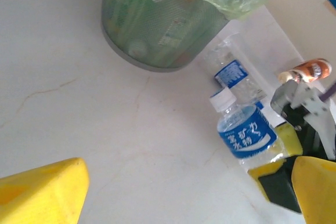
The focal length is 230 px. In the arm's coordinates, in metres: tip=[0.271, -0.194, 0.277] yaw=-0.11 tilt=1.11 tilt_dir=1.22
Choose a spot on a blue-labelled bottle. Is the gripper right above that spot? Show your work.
Blue-labelled bottle: pixel (247, 134)
Where the gripper would land: (100, 218)
Offset right in the picture ≈ 0.136 m
Offset up in the picture ≈ 0.084 m
Picture right, in the arm's axes = (cos(yaw), sin(yaw)) = (cos(-0.11), sin(-0.11)) = (0.994, -0.110)
Picture up, in the arm's axes = (-sin(yaw), cos(yaw)) = (0.110, 0.994)
Move = offset right × picture right + offset up × picture up = 0.136 × (0.994, -0.110) + 0.084 × (0.110, 0.994) = (0.144, 0.069) m
New position = tip + move = (0.271, -0.194) + (0.144, 0.069) = (0.415, -0.125) m
Distance to move = √(0.144² + 0.069²) = 0.160 m
Lined up (within 0.02 m)? 0.160 ≥ 0.02, so no
